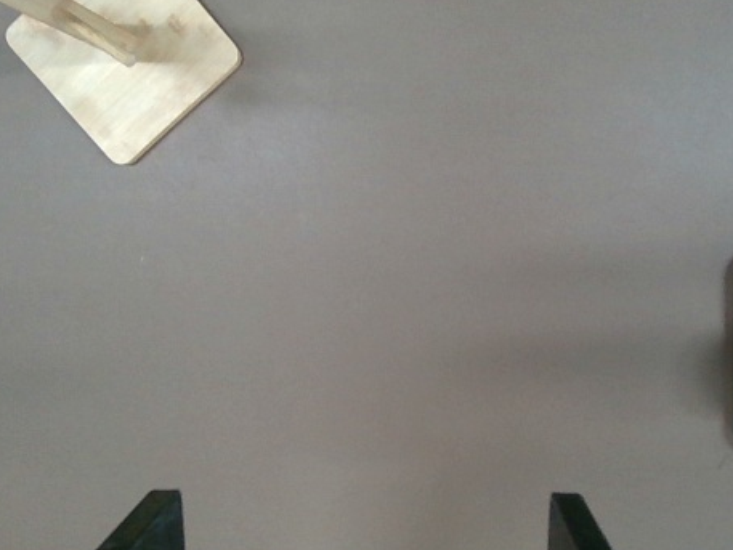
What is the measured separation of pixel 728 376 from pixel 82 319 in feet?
2.160

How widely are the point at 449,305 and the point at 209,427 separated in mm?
278

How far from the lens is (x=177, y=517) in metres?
0.151

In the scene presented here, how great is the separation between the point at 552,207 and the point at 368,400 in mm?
266

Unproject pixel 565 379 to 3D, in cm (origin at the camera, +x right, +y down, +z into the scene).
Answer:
(20.2, 10.6, 61.7)

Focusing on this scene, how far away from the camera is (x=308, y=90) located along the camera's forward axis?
0.598 metres

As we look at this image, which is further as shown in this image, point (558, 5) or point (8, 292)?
point (8, 292)

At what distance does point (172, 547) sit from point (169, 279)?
509 mm

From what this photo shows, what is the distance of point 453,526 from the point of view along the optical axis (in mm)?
645

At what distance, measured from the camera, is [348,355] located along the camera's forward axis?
62.8cm

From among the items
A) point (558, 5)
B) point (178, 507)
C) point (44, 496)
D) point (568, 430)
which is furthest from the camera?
point (44, 496)

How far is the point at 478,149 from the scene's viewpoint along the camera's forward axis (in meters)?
0.595

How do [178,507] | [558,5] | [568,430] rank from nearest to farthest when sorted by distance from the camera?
[178,507]
[558,5]
[568,430]

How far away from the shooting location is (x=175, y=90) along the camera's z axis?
23.49 inches

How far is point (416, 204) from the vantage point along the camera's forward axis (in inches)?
23.83

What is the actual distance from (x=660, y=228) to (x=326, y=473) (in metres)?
0.419

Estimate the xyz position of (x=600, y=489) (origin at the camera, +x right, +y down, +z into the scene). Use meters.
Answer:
(0.245, 0.225, 0.629)

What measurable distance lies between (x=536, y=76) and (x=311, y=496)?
0.478 meters

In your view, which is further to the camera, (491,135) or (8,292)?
(8,292)

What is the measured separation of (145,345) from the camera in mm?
641

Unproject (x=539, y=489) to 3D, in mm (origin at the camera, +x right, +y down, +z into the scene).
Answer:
(181, 225, 633)

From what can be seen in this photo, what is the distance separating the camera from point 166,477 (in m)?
0.658
